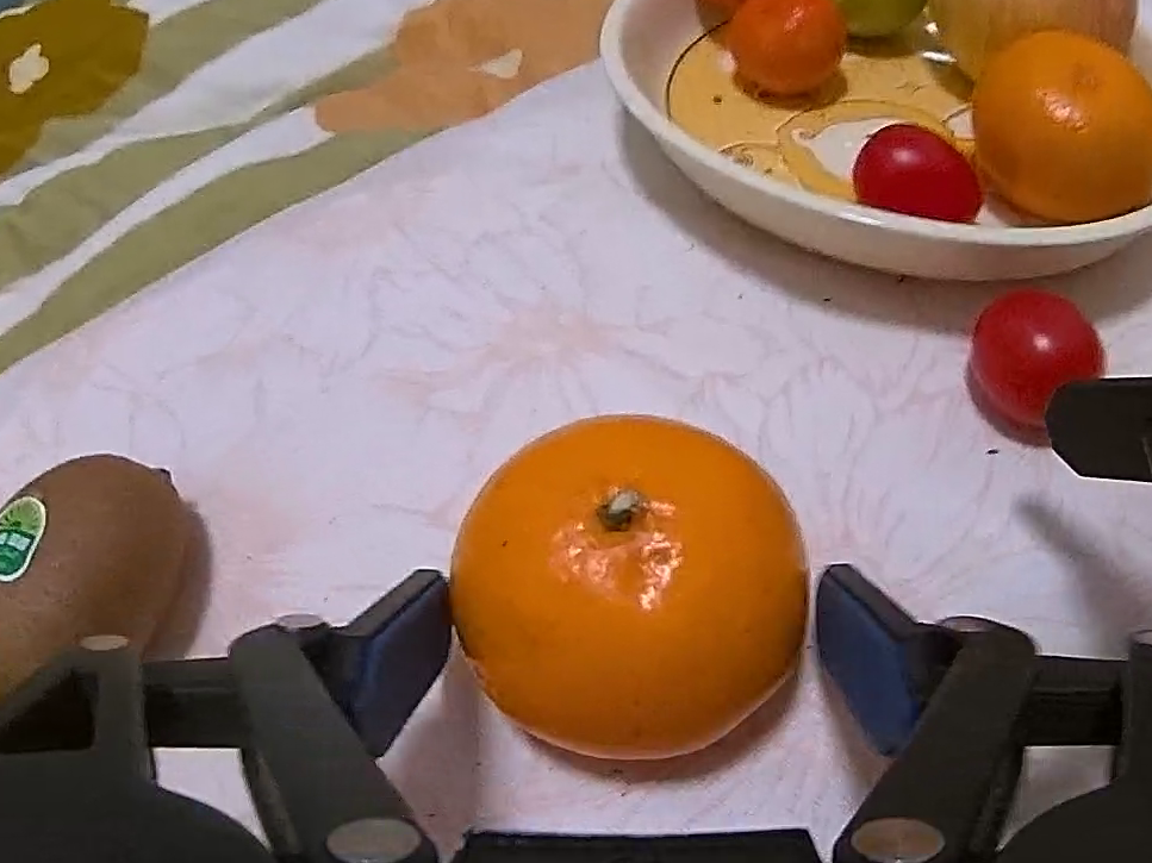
I'm about to grab the large orange seen at (x=628, y=566). How wide is it? [cm] A rough figure will do. Leave out the unit. -> 6
What's nearer the camera in this picture, the kiwi seen at (x=86, y=555) or the large orange seen at (x=628, y=566)? -> large orange
How far away from the viewer does the red tomato seen at (x=1032, y=339) sit? [cm] A rough figure will do. Leave out the unit. -> 19
